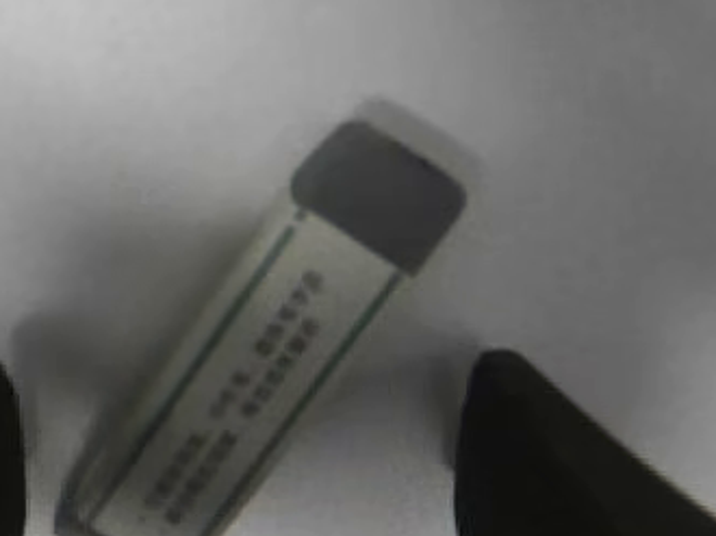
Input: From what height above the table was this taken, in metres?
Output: Around 0.111 m.
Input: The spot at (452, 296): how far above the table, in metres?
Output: Around 0.000 m.
